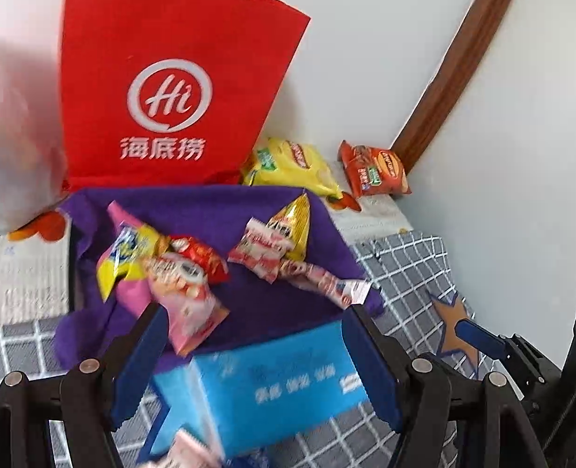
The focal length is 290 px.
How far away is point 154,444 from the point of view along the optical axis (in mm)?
177

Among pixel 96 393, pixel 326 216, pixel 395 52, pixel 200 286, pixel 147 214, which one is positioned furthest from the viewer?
pixel 395 52

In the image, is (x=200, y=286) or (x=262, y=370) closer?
(x=262, y=370)

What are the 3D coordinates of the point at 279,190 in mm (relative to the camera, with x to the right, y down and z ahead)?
(-12, -62, 411)

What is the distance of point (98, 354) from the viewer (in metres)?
0.194

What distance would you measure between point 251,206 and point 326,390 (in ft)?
0.850

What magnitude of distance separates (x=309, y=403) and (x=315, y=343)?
56 mm

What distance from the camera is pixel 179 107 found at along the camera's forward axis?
257 millimetres

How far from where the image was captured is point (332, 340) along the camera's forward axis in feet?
0.838

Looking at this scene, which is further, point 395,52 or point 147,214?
point 395,52

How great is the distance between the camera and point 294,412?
0.655ft

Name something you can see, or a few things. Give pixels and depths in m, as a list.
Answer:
- purple cloth-lined tray (214, 207): 0.368 m
- blue tissue pack (275, 385): 0.206 m
- yellow chip bag (289, 165): 0.442 m
- orange chip bag (375, 170): 0.573 m
- red paper bag (172, 86): 0.234 m

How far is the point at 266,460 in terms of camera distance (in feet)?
0.646

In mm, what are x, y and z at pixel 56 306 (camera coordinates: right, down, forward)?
(-228, 75, 210)

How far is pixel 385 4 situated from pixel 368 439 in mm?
632

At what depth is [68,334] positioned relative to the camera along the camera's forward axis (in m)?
0.172

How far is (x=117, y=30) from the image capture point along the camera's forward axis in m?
0.162

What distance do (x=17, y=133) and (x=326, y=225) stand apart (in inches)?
15.98
